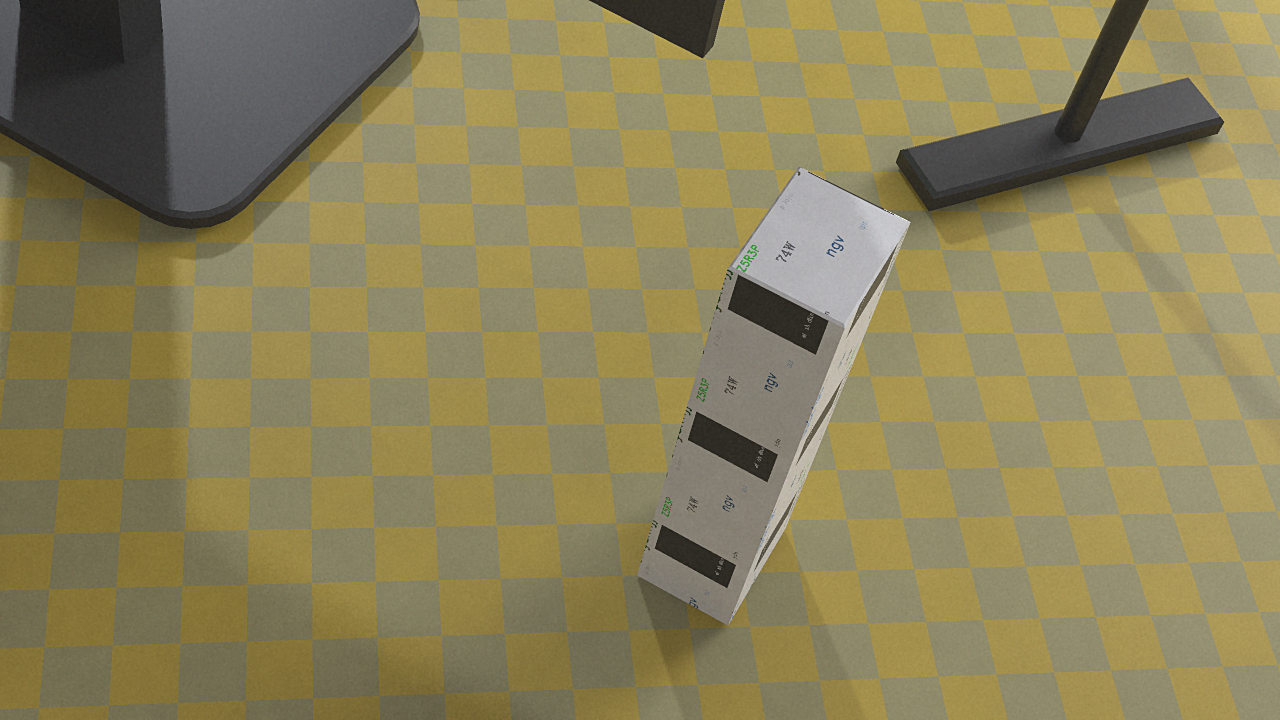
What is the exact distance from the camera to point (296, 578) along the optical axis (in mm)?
647

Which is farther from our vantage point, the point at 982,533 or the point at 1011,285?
the point at 1011,285

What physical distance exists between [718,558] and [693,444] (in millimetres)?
58

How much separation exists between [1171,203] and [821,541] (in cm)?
25.9

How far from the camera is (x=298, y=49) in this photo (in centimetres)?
78.7

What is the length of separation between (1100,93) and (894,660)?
0.929 ft

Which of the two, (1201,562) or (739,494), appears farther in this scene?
(1201,562)

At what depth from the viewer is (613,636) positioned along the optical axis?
2.141 feet

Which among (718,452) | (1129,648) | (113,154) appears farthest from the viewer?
(113,154)

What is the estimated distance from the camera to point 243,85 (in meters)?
0.770

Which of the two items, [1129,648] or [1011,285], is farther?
[1011,285]

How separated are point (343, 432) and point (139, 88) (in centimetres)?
18.5

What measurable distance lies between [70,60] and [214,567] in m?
0.247

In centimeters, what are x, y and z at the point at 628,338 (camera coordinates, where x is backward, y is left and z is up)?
(-73.3, 0.5, 0.9)

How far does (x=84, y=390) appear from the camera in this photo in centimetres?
68.1

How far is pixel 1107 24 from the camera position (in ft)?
2.529

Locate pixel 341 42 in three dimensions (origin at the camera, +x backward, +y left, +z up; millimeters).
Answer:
(-793, 129, 137)

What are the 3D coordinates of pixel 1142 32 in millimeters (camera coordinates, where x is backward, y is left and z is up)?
(-893, -245, 159)

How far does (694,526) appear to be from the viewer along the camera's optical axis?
2.059 feet

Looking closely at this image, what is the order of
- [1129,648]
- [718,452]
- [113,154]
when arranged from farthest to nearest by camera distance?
1. [113,154]
2. [1129,648]
3. [718,452]

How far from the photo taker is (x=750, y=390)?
561 mm

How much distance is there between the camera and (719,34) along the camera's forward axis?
84.7 centimetres

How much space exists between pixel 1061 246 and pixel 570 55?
0.233 metres
